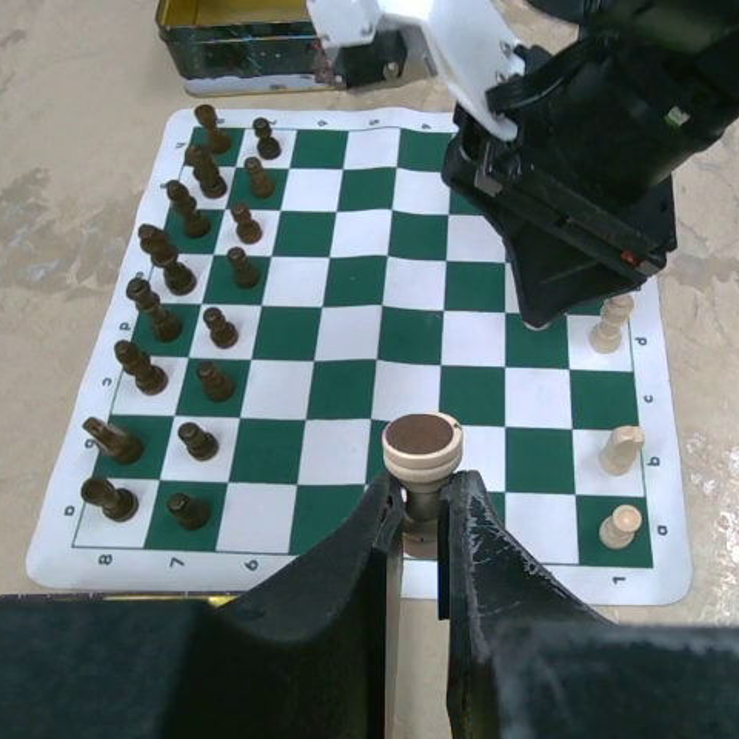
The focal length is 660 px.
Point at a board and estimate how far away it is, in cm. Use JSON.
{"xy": [385, 334], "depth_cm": 39.0}
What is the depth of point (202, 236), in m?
0.422
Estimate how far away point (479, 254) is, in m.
0.417
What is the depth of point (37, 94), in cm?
48.3
